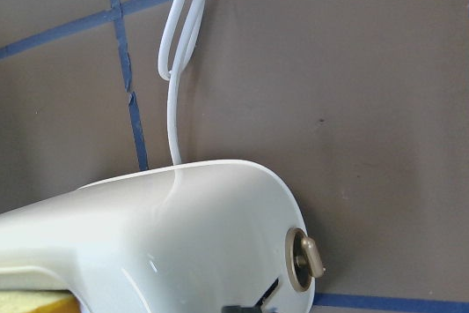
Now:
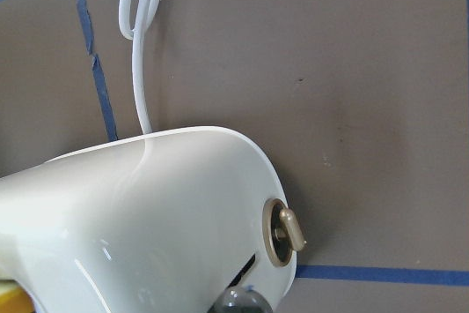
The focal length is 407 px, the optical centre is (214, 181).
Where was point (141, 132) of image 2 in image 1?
[171, 163]
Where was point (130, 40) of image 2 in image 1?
[167, 81]
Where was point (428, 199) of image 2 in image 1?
[440, 234]
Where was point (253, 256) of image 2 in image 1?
[277, 279]
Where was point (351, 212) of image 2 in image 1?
[367, 243]
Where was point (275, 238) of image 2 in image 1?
[297, 265]
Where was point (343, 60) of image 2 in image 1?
[361, 104]
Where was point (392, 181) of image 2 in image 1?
[405, 215]
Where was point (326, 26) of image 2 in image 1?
[345, 74]
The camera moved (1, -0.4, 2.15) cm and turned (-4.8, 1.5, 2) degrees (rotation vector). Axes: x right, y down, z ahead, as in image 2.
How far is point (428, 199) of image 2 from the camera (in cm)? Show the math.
In image 1: (440, 234)
Lens distortion: small
Corrected for the turn = (440, 234) rotated by (4.8, -1.5, -2) degrees = (426, 192)
Parallax in y = 192 − 199 = -7 px, too small to triangulate
Depth by eye ≈ 23.6 cm
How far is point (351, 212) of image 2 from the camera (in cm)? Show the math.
In image 1: (367, 243)
Lens distortion: small
Corrected for the turn = (367, 243) rotated by (4.8, -1.5, -2) degrees = (355, 203)
Parallax in y = 203 − 212 = -9 px, too small to triangulate
Depth by eye ≈ 25.8 cm
